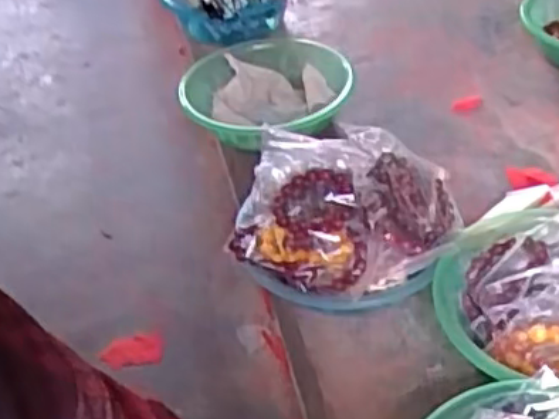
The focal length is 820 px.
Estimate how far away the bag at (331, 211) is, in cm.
86.1
